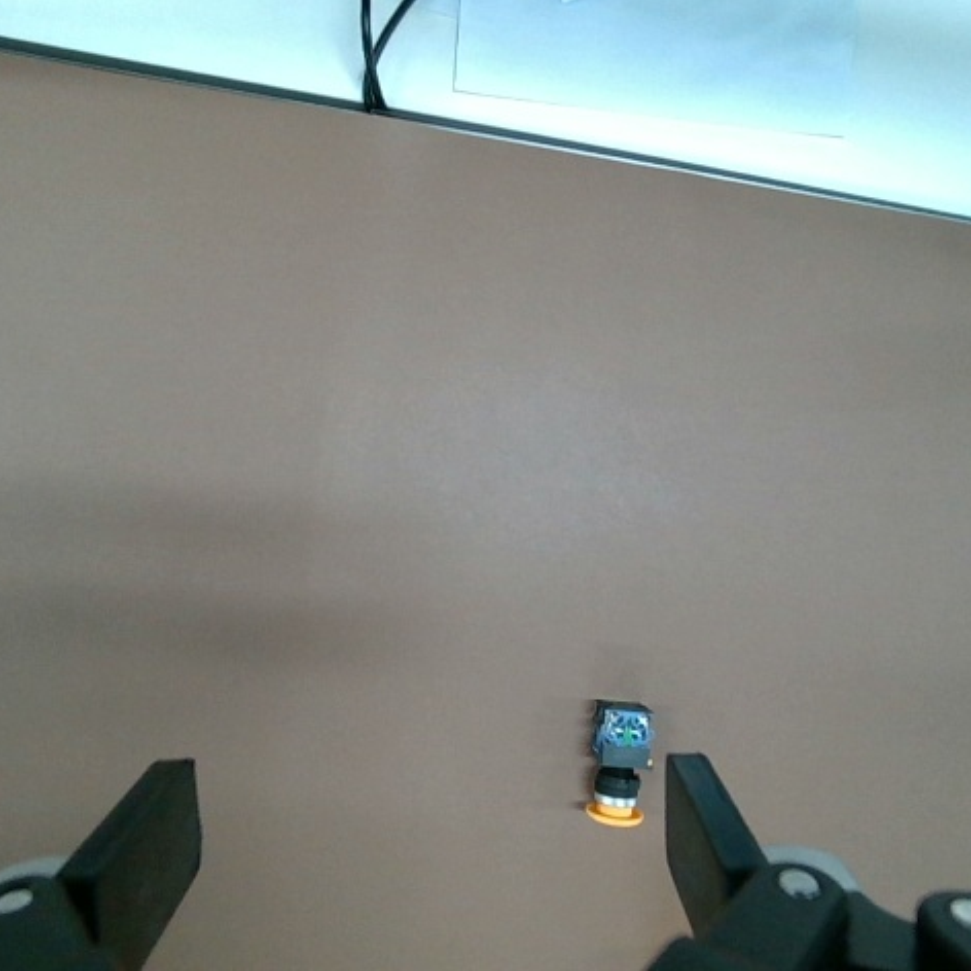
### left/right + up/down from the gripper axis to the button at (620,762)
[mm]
105mm to the right, 170mm down

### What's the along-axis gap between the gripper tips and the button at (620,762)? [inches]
about 13.7in

